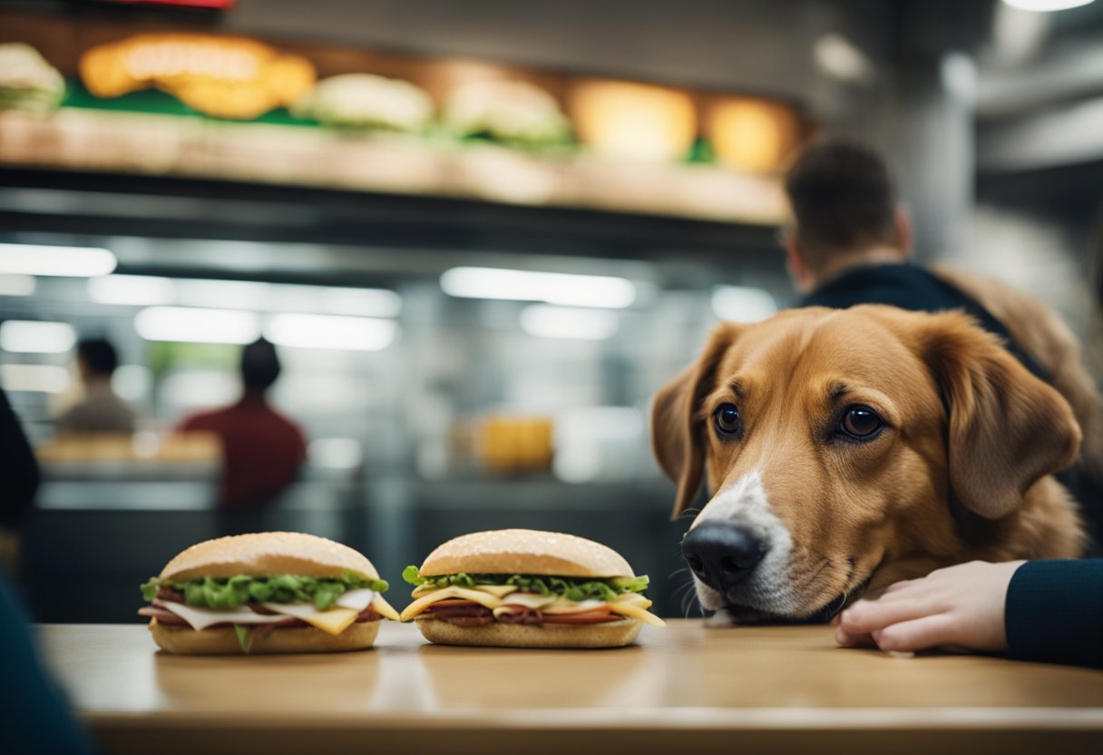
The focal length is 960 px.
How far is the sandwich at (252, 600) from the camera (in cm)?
126.5
